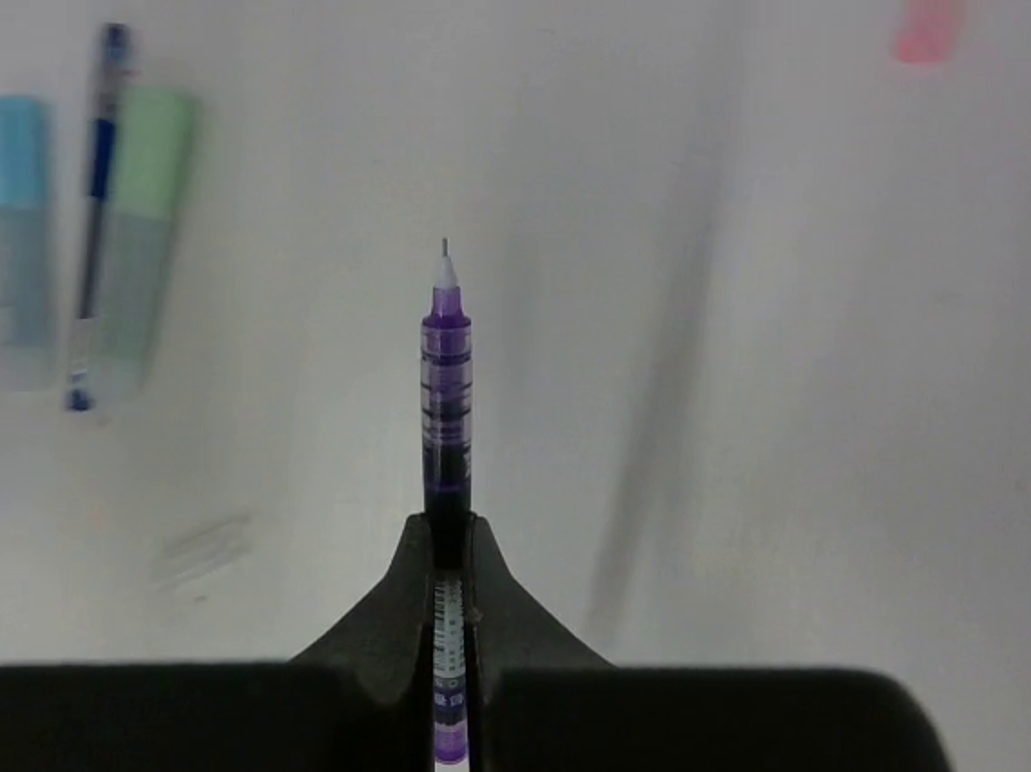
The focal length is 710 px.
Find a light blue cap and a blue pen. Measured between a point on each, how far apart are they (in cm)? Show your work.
Light blue cap: at (15, 154), depth ≈ 27.4 cm
Blue pen: at (95, 218), depth ≈ 26.8 cm
Offset across the image ≈ 4.4 cm
Depth offset = 27.4 - 26.8 = 0.6 cm
Distance = √(offset across the image² + depth offset²) = √(4.4² + 0.6²) = 4.4 cm
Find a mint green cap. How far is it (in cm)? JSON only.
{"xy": [138, 218], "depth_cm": 26.3}
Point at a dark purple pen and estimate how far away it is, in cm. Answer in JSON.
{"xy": [446, 381], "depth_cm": 12.2}
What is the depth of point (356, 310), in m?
0.24
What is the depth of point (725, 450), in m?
0.21
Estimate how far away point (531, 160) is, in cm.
22.4
